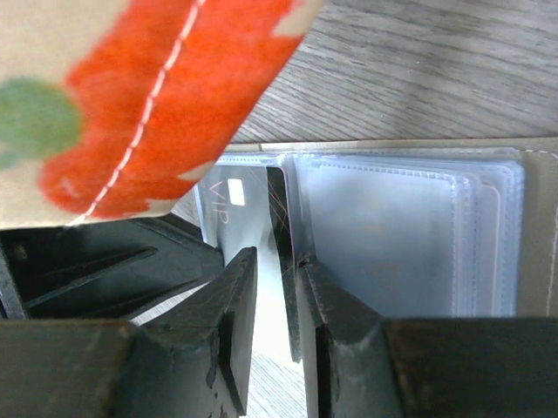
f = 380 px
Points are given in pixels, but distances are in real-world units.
- measured distance point x=418, y=256 to point x=384, y=54: 6.0 cm.
- measured distance point x=317, y=134 to point x=75, y=247: 9.5 cm.
- measured distance point x=500, y=394 to point x=316, y=157: 10.6 cm.
- point x=259, y=394 depth: 21.2 cm.
